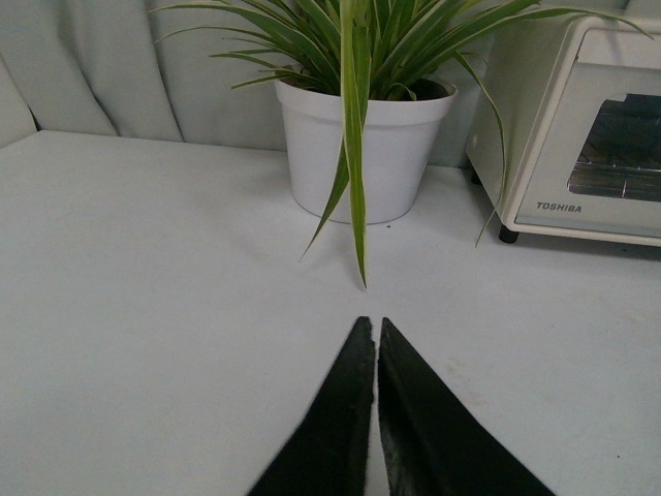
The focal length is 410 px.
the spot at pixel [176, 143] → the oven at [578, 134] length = 20.5 inches
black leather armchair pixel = black leather armchair not visible
